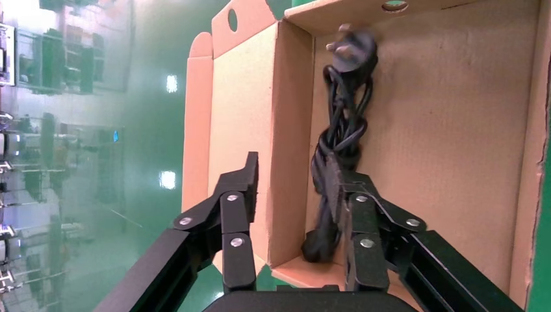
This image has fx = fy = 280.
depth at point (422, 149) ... 22.8 cm
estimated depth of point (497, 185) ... 19.9 cm
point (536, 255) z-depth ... 19.0 cm
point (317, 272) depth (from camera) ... 25.5 cm
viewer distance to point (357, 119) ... 24.0 cm
